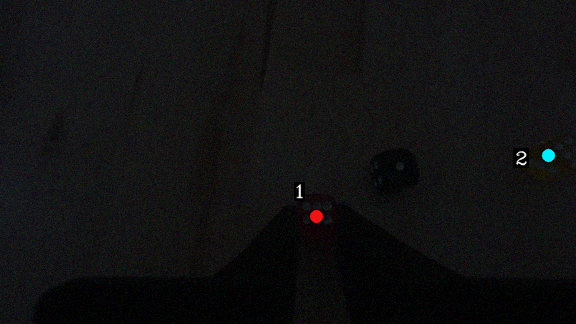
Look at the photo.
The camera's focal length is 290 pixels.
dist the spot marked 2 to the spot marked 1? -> They're about 9.1 centimeters apart.
